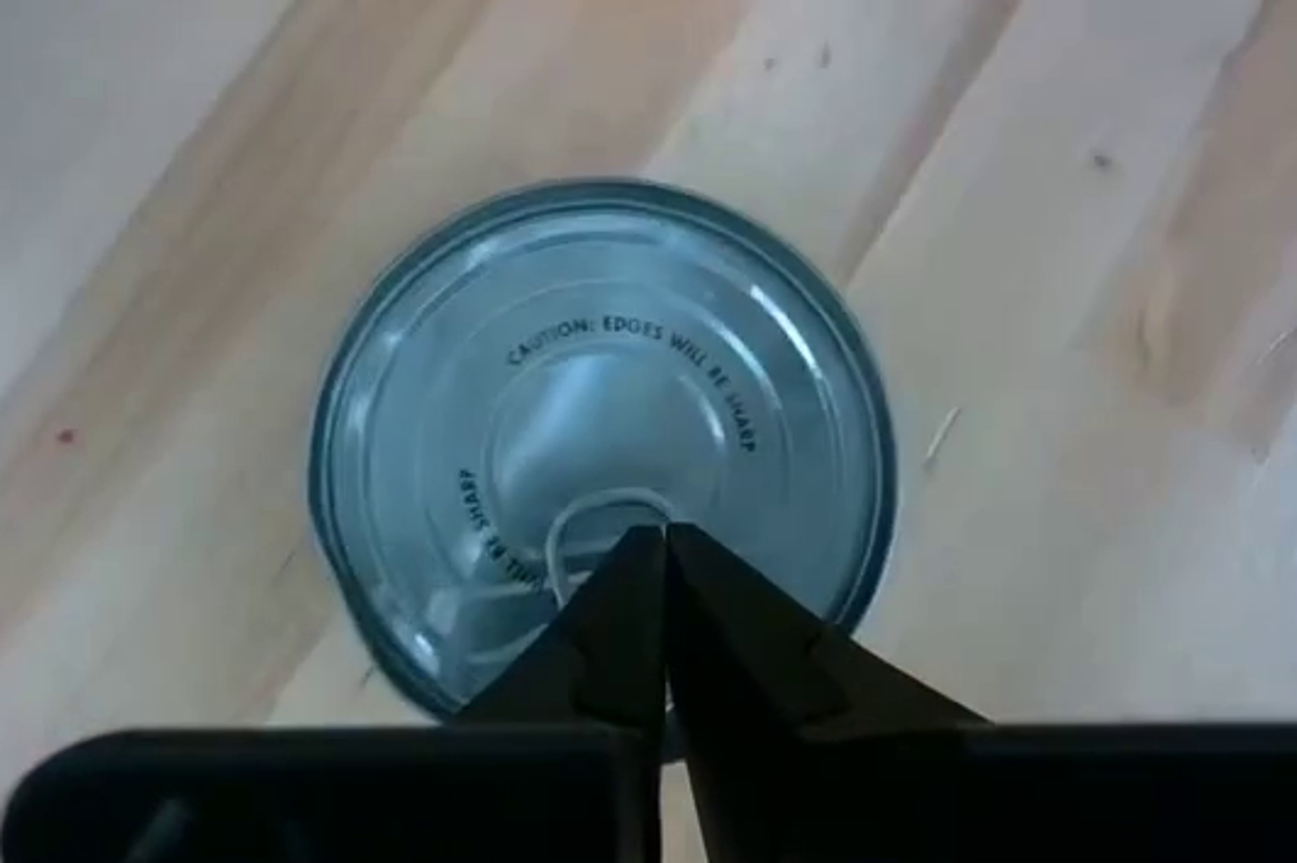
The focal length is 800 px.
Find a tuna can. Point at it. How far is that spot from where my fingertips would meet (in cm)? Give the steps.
Where the fingertips would meet: at (680, 565), depth ≈ 10.9 cm
Tuna can: at (603, 376), depth ≈ 12.5 cm
Ahead = object depth − fingertip depth = 12.5 − 10.9 = 1.6 cm
Right of the fingertips ≈ -1.0 cm
Down from the fingertips ≈ -2.7 cm
Distance = √(ahead² + right² + down²) = √(1.6² + (-1.0)² + (-2.7)²) = 3.3 cm
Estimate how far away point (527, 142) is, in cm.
15.5
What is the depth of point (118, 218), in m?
0.15
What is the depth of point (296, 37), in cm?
15.6
